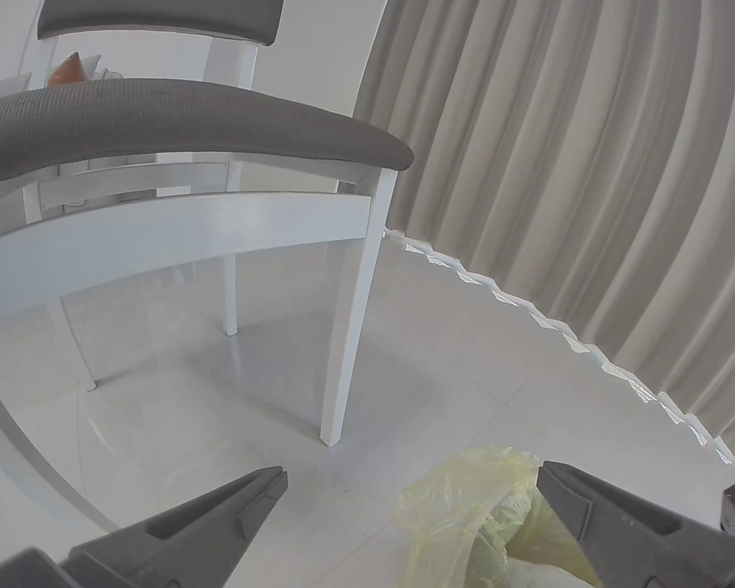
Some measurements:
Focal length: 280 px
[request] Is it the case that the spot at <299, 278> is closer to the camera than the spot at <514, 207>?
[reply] yes
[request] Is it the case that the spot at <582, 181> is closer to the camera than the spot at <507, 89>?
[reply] yes
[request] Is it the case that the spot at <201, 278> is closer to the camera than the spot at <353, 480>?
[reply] no
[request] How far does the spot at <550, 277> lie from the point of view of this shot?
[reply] It's about 112.4cm away.
